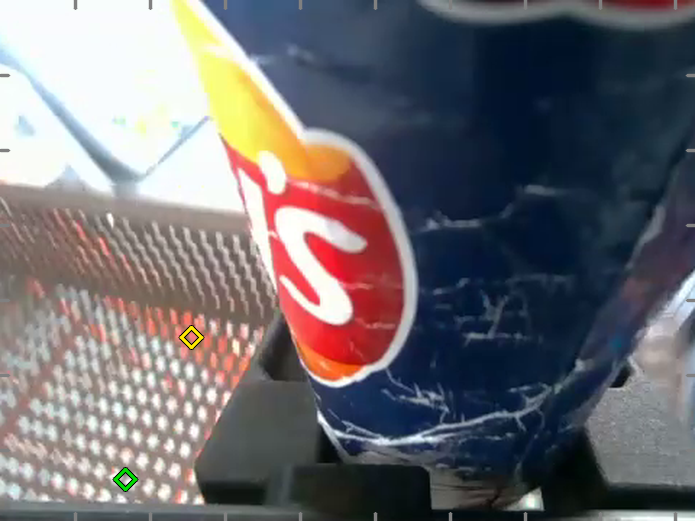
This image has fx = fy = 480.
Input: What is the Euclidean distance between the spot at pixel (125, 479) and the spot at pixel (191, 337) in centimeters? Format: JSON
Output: {"value_cm": 9.2}
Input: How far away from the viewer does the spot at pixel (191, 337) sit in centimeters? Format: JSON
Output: {"value_cm": 33.1}
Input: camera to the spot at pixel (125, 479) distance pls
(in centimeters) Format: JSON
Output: {"value_cm": 28.7}
